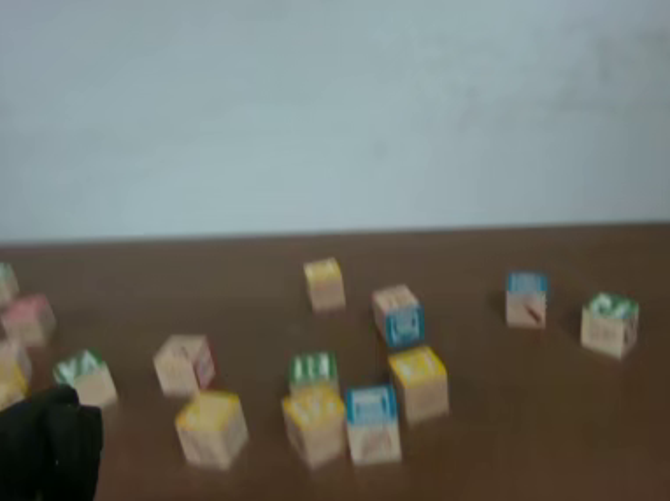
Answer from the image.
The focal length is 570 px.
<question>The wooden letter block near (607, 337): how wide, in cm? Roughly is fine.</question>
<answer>roughly 4 centimetres</answer>
